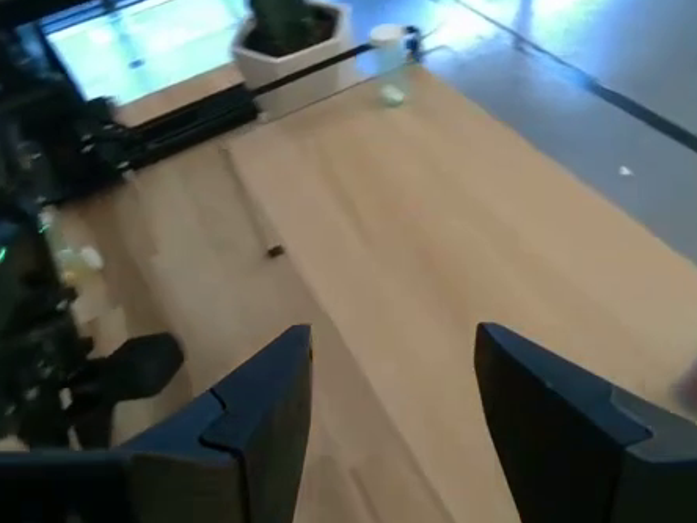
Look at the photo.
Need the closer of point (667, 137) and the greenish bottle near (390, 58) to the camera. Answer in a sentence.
That's the greenish bottle near (390, 58).
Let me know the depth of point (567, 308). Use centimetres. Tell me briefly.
28 cm, roughly.
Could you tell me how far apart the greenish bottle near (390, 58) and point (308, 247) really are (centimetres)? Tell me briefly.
About 17 cm, straight-line.
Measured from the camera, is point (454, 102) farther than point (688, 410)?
Yes.
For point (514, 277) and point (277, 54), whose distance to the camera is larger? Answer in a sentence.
Point (277, 54), it's more distant.
